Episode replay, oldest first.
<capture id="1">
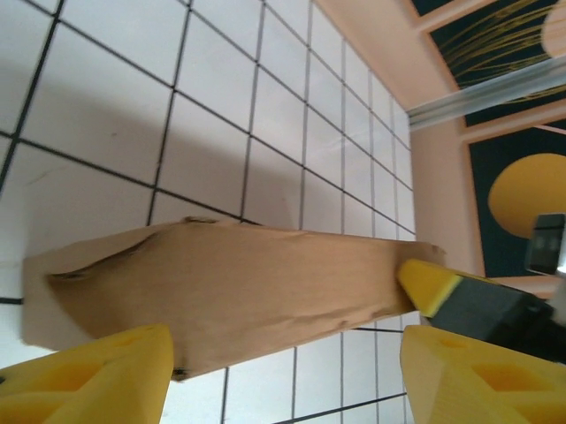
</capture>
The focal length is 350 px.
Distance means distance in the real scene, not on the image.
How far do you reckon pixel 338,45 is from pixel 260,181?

355 mm.

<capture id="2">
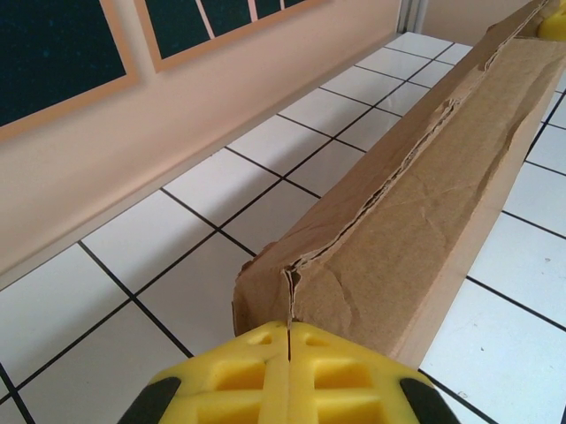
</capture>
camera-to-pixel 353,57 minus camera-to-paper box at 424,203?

483 mm.

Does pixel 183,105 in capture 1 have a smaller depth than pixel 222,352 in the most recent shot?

No.

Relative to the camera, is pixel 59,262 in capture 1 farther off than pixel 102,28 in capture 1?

No.

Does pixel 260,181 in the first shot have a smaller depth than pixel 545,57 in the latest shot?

No.

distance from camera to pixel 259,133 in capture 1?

409 mm.

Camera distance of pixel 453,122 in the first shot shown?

837 mm.

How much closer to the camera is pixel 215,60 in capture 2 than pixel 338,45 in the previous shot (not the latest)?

183 mm.

